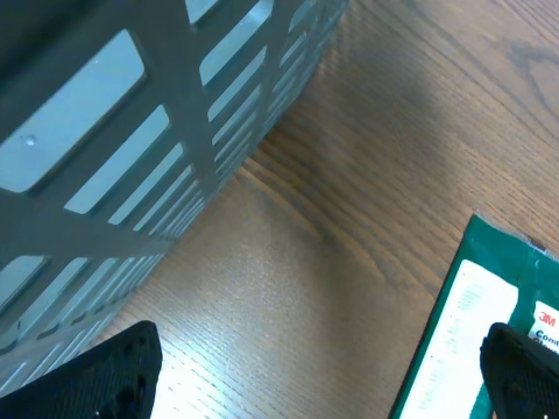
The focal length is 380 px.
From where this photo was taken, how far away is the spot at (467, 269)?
0.288 meters.
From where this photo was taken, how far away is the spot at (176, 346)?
0.269 meters.
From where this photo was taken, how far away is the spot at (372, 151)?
0.304 meters.
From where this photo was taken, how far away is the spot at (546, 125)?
0.322 meters.
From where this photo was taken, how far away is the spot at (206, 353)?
0.269 meters.
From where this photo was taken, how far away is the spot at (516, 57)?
0.332 meters.
